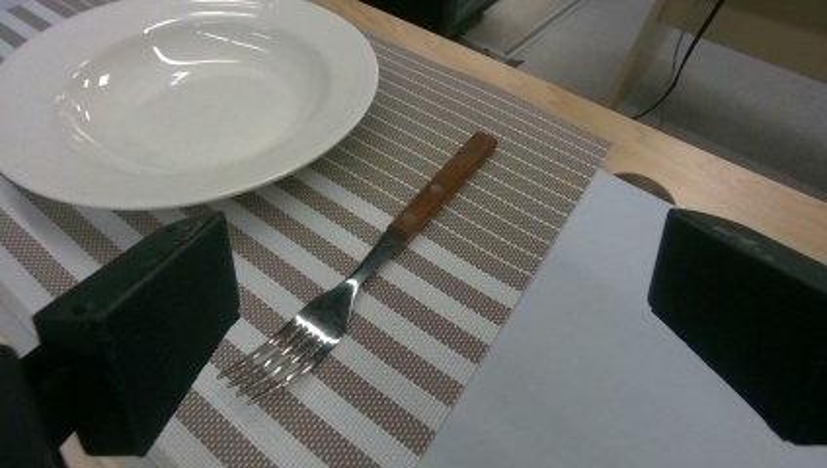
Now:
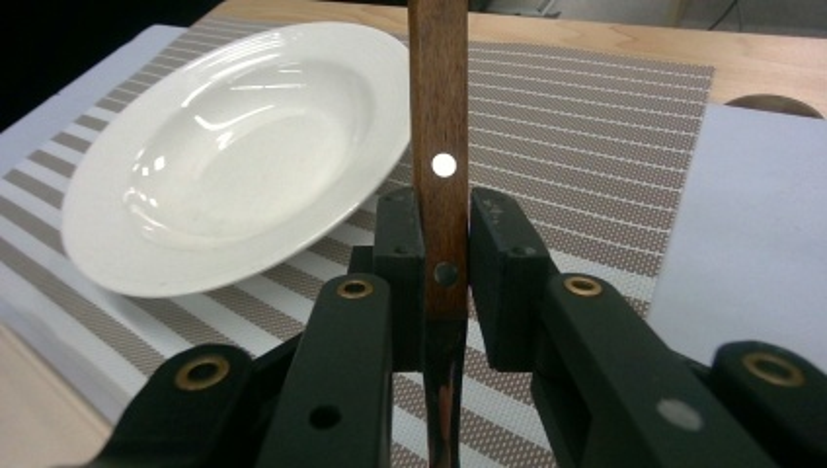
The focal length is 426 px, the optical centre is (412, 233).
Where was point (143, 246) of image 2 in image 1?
[67, 154]
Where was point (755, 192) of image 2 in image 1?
[611, 245]
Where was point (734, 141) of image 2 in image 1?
[608, 203]
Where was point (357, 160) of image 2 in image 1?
[302, 132]
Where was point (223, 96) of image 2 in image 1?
[186, 36]
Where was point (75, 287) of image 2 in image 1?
out of view
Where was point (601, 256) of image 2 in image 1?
[485, 265]
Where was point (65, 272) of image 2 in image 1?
out of view
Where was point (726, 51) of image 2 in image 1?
[627, 134]
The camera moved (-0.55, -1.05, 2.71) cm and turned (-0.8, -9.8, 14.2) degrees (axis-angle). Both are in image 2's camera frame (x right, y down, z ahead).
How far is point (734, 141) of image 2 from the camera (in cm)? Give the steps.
Match in image 1: (608, 203)
Lens distortion: small
Corrected for the turn = (608, 203) rotated by (0.8, 9.8, -14.2) degrees = (688, 132)
Parallax in x = 688 − 734 = -46 px
Pixels from centre = 688 − 412 = 276 px
Depth = (focal length × move right − pixels from centre × move ahead) ÷ parallax = (426 × (-0.55) − 276 × 2.71) ÷ (-46) = (-234.3 − 747.96) ÷ (-46) = -982.26 ÷ (-46) = 21.4 cm
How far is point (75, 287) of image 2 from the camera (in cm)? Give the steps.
Match in image 1: out of view, so can't triangulate
Estimated depth ≈ 24.5 cm
